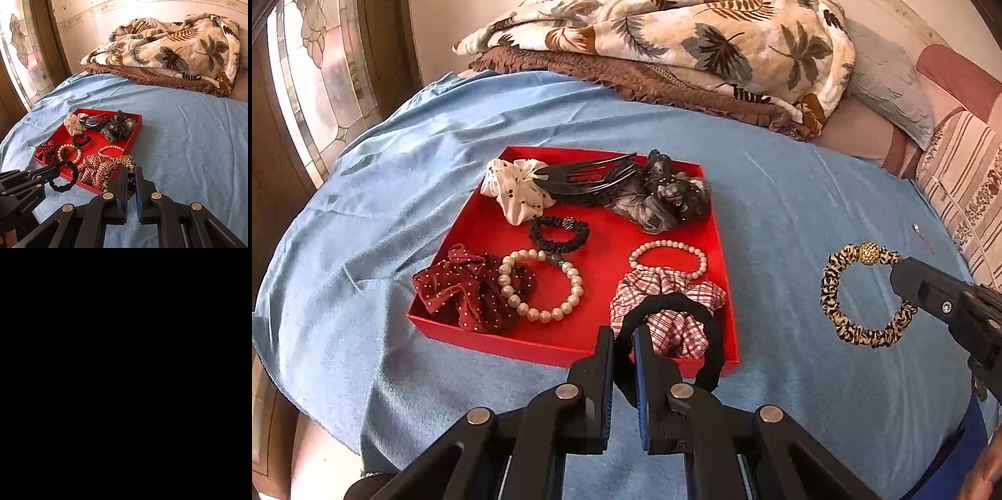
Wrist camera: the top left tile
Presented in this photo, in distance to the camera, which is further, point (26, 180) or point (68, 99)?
point (68, 99)

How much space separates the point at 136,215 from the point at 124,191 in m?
0.160

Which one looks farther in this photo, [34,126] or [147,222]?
[34,126]

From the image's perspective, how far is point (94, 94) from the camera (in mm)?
590

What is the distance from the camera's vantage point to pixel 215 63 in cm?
39.6

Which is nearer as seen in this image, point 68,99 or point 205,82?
point 205,82

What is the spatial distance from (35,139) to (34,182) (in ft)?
1.107

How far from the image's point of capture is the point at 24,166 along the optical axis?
30.8 centimetres

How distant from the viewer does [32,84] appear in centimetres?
89.1

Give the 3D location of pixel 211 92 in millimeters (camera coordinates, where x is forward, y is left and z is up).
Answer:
(472, -388, 149)

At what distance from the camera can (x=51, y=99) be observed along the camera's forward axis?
0.655 m

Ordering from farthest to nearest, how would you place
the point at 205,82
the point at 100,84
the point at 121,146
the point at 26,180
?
1. the point at 100,84
2. the point at 205,82
3. the point at 121,146
4. the point at 26,180

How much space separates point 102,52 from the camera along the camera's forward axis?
716 millimetres

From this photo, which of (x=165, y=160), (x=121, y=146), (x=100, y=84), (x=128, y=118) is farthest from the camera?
(x=100, y=84)

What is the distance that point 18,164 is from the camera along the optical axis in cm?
32.1

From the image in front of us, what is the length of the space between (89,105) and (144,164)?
347mm

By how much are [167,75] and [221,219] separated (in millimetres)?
555

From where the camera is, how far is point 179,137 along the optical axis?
32.1cm

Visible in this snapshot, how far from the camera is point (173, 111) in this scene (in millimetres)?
407

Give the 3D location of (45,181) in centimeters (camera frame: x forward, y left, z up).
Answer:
(14.8, 11.5, -7.8)

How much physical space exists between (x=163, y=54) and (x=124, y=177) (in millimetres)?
526

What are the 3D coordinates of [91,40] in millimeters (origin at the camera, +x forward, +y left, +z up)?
(955, 287, 746)

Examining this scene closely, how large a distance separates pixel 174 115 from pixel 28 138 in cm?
55.4
